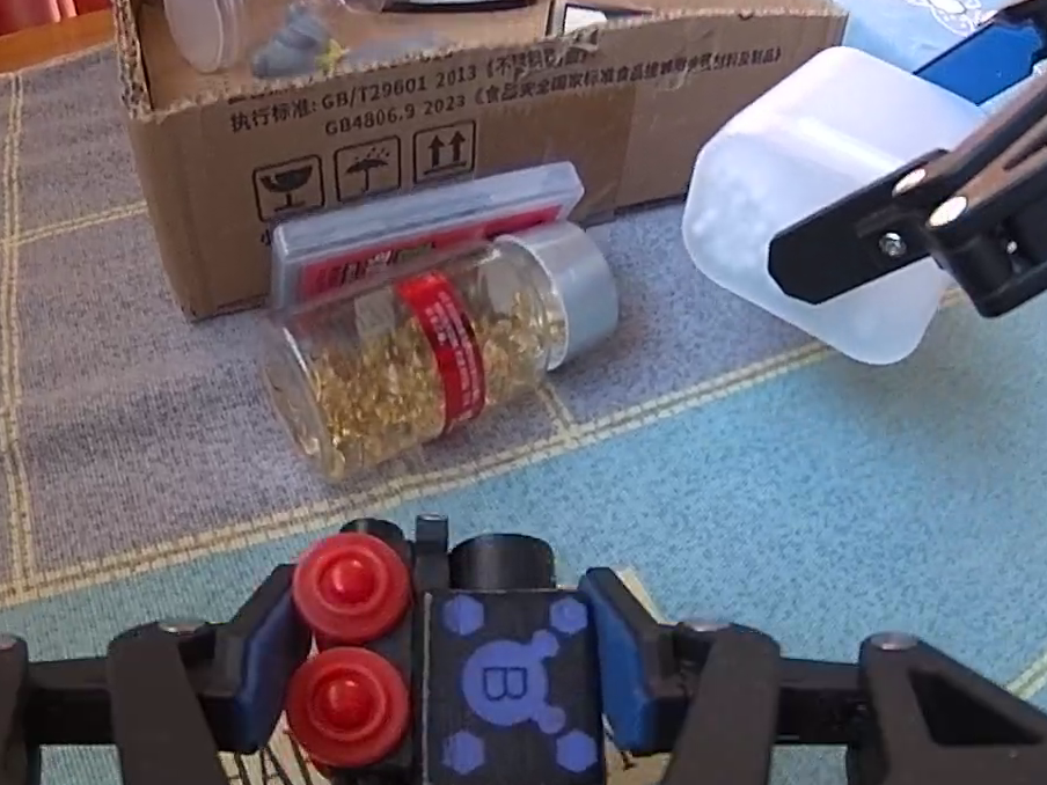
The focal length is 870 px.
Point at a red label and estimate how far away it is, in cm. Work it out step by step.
Pixel: (427, 295)
Opposite edges: (423, 273), (470, 419)
Apparent span = sqrt((470 - 423)^2 + (419 - 273)^2) = 153 px
True span ≈ 3.8 cm
Depth = focal length * true span / apparent span = 870 * 3.8 / 153 = 21.6 cm
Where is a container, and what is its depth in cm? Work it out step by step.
Pixel: (375, 368)
Opposite edges: (413, 268), (476, 417)
Apparent span = sqrt((476 - 413)^2 + (417 - 268)^2) = 162 px
True span ≈ 4.0 cm
Depth = focal length * true span / apparent span = 870 * 4.0 / 162 = 21.5 cm
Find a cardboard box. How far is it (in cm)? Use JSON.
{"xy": [620, 102], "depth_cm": 26.2}
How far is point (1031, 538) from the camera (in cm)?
21.4
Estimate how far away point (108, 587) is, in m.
0.200
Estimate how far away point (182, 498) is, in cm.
21.9
